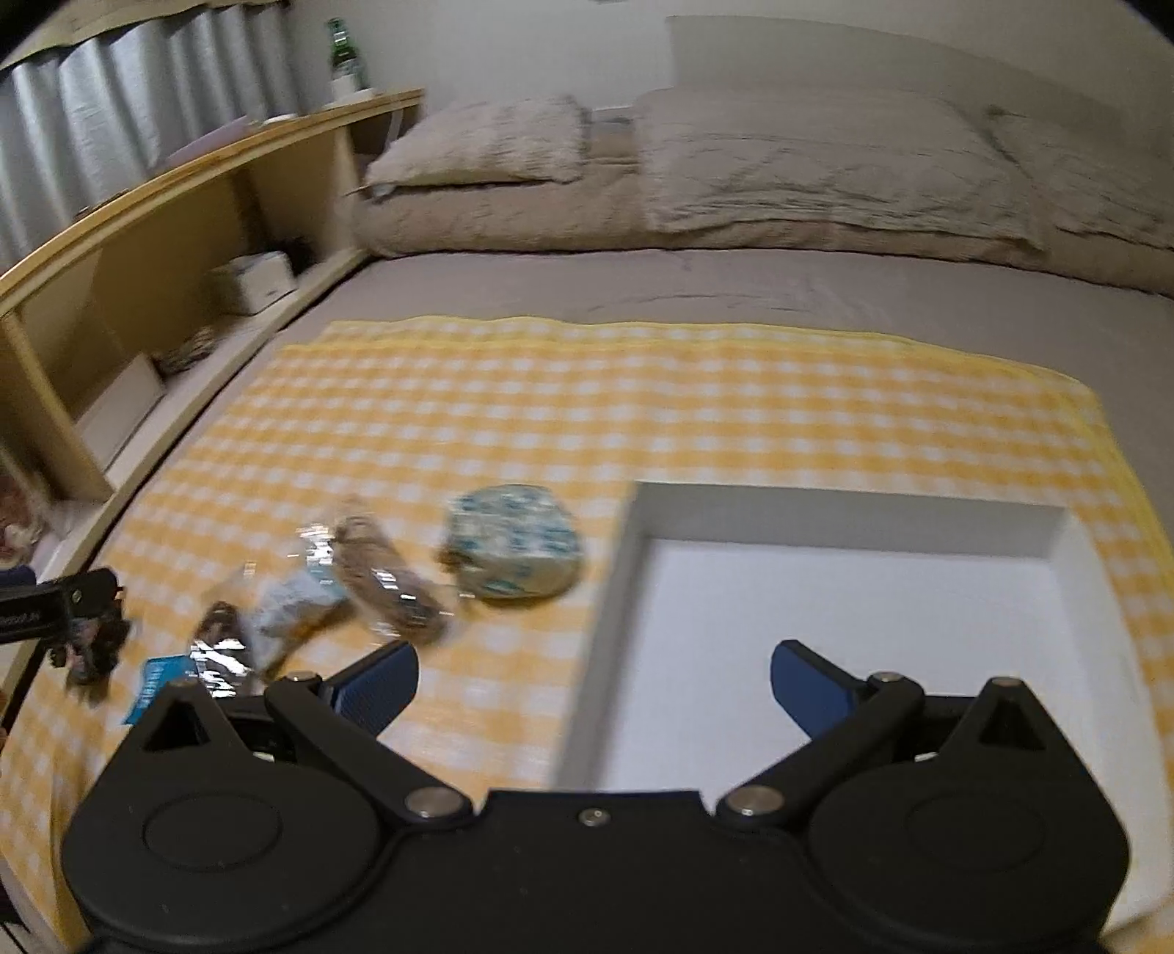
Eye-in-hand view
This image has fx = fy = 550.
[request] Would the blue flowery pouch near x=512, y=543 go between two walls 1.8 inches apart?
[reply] No.
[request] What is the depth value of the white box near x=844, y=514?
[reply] 13.0 inches.
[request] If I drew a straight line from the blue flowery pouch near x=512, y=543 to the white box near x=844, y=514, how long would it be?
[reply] 8.5 inches.
